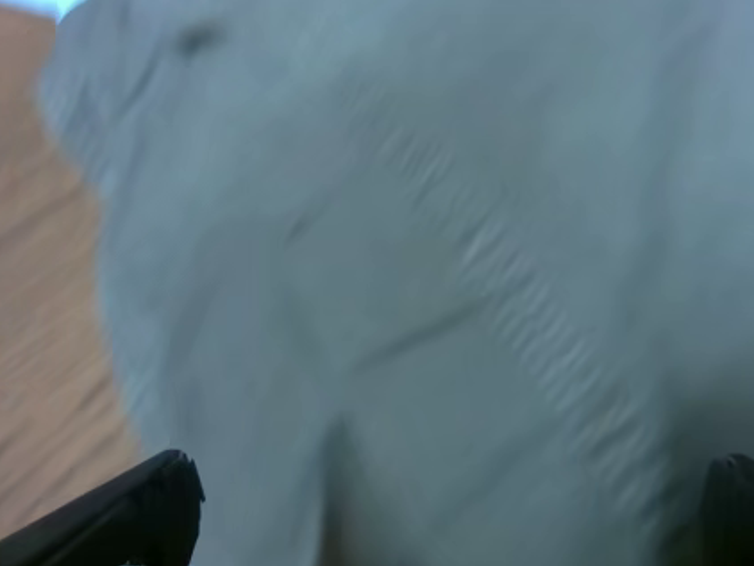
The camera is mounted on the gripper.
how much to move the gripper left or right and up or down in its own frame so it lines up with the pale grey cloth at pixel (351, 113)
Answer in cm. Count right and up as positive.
(-3, 4)
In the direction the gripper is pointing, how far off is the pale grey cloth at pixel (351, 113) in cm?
10
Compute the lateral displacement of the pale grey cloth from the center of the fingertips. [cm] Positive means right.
-3
